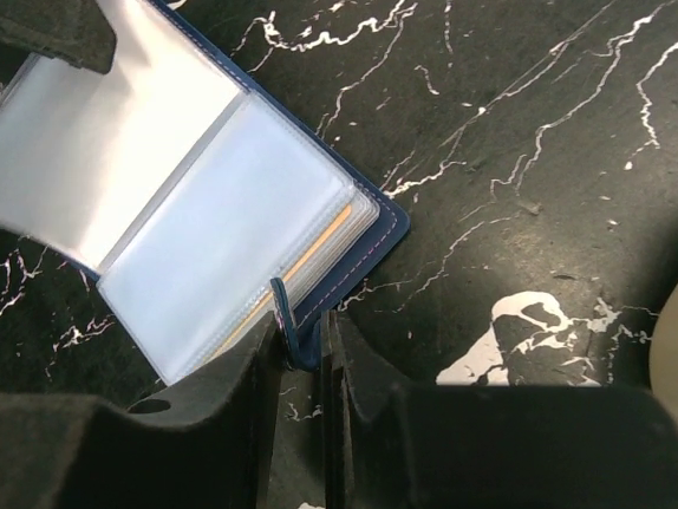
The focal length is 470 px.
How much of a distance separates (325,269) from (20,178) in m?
0.104

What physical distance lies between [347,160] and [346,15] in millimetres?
56

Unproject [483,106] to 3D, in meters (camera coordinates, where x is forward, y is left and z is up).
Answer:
(0.157, -0.048, 0.049)

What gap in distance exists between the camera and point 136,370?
0.187m

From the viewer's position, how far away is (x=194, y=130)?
160 millimetres

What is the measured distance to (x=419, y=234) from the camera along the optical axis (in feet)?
0.522

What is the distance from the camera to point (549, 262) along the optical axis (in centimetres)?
14.6

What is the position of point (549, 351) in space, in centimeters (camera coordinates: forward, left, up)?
(14.3, -6.5, -3.0)

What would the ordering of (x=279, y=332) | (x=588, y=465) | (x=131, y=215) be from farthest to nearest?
(x=131, y=215) → (x=279, y=332) → (x=588, y=465)

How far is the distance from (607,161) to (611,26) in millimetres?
43

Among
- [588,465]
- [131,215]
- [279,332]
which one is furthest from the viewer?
[131,215]

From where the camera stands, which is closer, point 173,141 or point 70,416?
point 70,416

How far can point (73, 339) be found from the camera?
198 mm

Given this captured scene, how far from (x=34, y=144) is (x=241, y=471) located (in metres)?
0.130

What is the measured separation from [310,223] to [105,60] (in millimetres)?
76

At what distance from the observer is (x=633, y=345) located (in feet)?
0.449

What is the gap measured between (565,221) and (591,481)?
13.0cm

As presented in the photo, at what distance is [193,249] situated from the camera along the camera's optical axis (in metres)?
0.162

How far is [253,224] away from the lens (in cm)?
15.4

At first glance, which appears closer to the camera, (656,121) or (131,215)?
(656,121)

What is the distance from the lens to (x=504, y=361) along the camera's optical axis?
147 millimetres

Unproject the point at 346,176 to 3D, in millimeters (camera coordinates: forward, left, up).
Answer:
(148, -2, 25)

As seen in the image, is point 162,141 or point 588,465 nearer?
point 588,465
